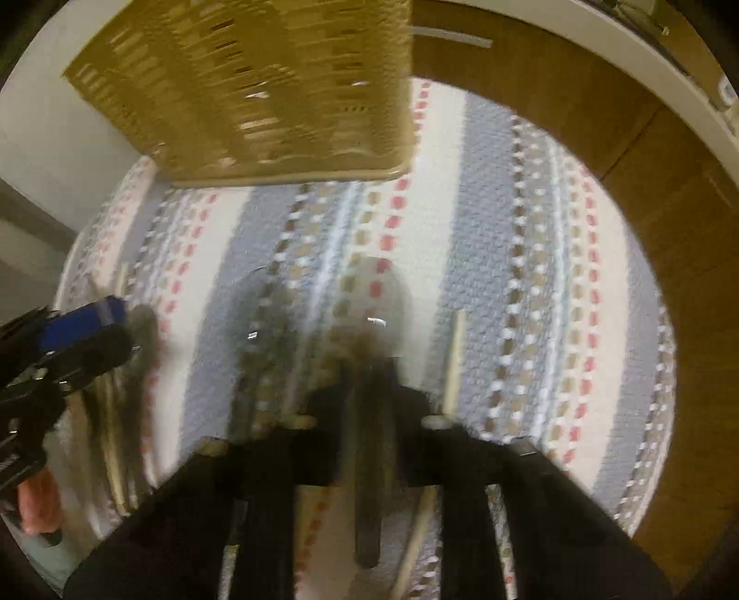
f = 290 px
1. How far off is the spot at (360,531) from whoever took this picture? Measure in cm. No need to be exact. Answer in a sentence.
It's about 11cm away.
2. Which is nearer to us in this shot, the spot at (446,422) or the spot at (327,237)? Answer in a sentence.
The closer one is the spot at (446,422).
3. Compute the depth of the spot at (481,262) in camera coordinates. Measure in cm. No need to be exact. Tell me briefly.
14cm.
4. how far is the spot at (446,422) from the spot at (481,262) in real life
Measure in cm. No need to be exact. Answer in a sentence.
They're about 9cm apart.
5. Estimate how far from the lens the spot at (241,154) is. Measure in cm. No need to be exact. Answer in a sentence.
The spot at (241,154) sits about 14cm away.
6. Does the gap between the lens and the spot at (138,273) exceed 30cm? True or false?
False.
7. how far away is the spot at (444,349) from the camera in this shot
Measure in cm. No need to be exact. Tell me briefly.
Estimated at 13cm.
